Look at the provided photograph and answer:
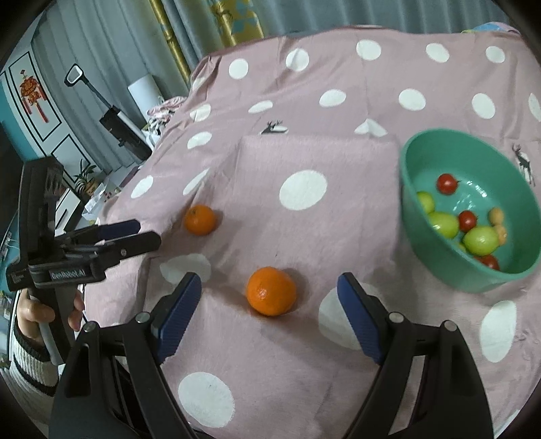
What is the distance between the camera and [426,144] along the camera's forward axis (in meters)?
0.195

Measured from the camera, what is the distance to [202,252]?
271mm

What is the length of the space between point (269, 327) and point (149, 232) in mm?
132

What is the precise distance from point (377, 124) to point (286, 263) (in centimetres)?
31.9

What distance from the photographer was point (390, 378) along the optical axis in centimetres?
4.1

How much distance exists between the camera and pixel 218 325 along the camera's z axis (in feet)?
0.581

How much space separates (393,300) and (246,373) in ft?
0.481

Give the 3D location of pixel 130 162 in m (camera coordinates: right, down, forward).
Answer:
(-1.439, -0.597, 1.703)

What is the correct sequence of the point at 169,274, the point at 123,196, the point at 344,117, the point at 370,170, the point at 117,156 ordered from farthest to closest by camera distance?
the point at 117,156, the point at 123,196, the point at 344,117, the point at 370,170, the point at 169,274

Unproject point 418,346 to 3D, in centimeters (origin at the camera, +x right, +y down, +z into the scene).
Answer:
(5.9, 5.1, 5.6)

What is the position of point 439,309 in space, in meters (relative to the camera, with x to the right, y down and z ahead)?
(0.164, 0.087, 0.139)

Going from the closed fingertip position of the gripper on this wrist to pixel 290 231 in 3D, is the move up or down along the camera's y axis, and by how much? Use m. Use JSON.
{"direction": "up", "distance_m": 0.023}

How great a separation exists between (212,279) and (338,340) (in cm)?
16.1

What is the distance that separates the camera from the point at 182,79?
3.210 feet

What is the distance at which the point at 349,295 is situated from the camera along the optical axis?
0.322ft

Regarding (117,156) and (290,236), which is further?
(117,156)

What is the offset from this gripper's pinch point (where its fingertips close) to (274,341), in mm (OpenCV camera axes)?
(1, 66, 24)

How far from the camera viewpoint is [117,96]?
1.037 m

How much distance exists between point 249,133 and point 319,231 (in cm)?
30.9

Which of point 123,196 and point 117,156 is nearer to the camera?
point 123,196

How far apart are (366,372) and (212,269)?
0.207 meters

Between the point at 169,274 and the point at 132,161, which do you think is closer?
the point at 169,274

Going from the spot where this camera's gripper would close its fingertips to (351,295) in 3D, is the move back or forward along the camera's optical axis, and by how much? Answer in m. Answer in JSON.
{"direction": "back", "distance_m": 0.035}

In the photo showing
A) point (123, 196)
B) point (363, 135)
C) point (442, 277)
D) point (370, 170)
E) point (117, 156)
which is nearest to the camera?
point (442, 277)

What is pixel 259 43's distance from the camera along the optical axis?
1.495 ft

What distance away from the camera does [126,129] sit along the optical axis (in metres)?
1.063

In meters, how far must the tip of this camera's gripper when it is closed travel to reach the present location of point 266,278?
0.052
